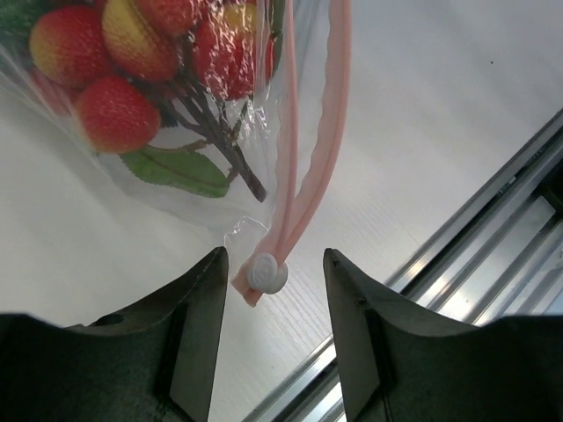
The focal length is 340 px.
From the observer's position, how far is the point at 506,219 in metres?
0.320

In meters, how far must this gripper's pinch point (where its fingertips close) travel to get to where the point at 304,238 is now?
0.134

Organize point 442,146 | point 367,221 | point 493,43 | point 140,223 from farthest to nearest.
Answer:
point 493,43, point 442,146, point 367,221, point 140,223

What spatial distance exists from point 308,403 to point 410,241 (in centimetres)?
15.5

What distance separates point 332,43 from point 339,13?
40 millimetres

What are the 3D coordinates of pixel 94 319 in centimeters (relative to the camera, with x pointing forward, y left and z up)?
(23.7, 13.1, -7.4)

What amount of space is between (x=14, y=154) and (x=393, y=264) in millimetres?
310

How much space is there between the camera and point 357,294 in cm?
9.4

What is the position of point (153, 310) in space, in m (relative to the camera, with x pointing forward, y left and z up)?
(0.080, 0.030, -0.023)

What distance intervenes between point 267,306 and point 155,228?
0.104 metres

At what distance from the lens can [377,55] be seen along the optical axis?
342 millimetres

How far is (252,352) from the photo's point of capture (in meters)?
0.251

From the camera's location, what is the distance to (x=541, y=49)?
38.8cm

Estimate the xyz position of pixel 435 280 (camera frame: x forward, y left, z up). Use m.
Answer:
(0.292, -0.131, -0.057)

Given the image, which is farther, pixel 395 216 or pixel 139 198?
pixel 395 216

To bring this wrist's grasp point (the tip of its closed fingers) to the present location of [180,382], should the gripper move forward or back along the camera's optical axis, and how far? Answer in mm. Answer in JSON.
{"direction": "back", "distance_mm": 70}

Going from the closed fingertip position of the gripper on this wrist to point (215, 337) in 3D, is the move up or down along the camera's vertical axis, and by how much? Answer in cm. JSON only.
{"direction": "down", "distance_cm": 2.5}

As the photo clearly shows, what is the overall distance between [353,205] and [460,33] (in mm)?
244

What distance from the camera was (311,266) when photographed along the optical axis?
0.276m

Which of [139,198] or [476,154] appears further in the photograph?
[476,154]

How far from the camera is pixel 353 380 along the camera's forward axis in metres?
0.097

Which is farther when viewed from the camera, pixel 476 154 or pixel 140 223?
pixel 476 154

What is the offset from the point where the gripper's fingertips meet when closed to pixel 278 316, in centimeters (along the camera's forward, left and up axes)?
(11.2, 0.1, -5.8)

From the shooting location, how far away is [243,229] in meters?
0.273

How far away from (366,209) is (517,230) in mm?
151

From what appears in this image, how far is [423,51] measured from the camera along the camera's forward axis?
35.5cm

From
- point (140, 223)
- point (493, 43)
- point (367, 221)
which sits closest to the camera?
point (140, 223)
